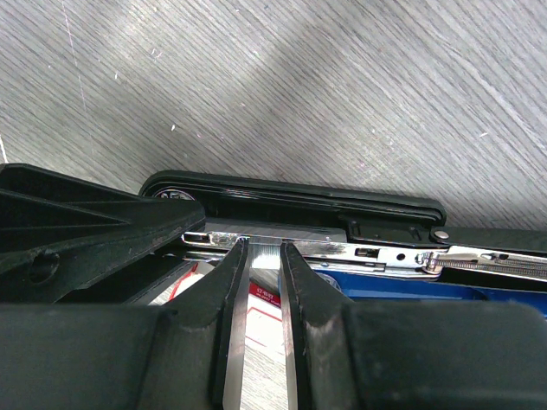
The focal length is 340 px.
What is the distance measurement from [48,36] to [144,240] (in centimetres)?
10.9

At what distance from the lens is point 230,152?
6.69 inches

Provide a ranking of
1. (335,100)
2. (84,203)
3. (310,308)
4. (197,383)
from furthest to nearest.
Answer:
(335,100) → (84,203) → (310,308) → (197,383)

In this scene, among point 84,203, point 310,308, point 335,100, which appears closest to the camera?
point 310,308

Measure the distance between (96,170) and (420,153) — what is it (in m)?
0.166

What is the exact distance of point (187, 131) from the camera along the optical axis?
0.549ft

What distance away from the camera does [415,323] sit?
0.033 m

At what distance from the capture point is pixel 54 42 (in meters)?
0.155

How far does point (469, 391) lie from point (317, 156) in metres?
0.143

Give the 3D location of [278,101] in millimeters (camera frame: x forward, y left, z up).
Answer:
(157, -2, 48)

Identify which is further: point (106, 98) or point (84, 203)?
point (106, 98)

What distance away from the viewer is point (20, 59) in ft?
0.525

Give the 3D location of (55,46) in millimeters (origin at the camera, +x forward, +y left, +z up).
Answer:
(156, 101, 74)

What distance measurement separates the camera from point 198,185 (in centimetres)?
17.1

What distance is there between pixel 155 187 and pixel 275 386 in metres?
0.168

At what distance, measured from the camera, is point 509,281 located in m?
0.153

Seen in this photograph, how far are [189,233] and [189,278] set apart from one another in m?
0.049

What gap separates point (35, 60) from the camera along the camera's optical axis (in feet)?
0.523

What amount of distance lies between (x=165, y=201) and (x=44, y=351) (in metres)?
0.124

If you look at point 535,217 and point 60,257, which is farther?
point 535,217

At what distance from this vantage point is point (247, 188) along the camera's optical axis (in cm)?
17.0

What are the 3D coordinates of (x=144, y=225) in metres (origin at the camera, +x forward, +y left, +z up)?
(0.132, 0.050, -0.008)

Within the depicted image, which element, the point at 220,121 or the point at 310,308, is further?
the point at 220,121
